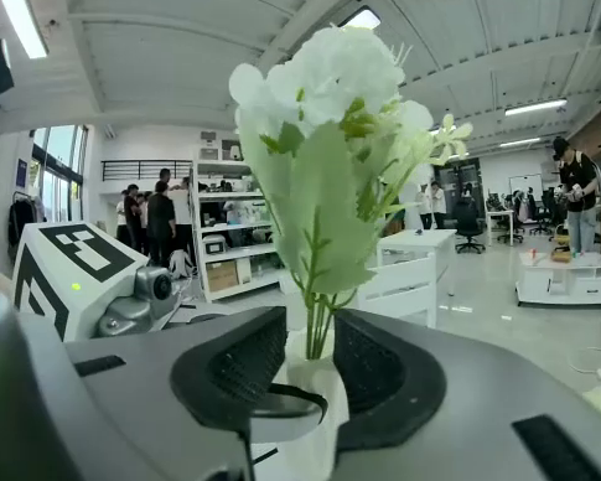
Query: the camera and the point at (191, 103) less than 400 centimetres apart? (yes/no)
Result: Yes.
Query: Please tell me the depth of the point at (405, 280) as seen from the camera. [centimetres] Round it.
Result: 68 centimetres.
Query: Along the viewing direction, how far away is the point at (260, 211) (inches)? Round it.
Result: 95 inches.
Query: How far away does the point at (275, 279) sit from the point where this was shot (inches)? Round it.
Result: 103 inches.
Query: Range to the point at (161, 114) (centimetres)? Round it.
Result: 200 centimetres.
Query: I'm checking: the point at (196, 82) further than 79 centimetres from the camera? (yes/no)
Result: Yes.
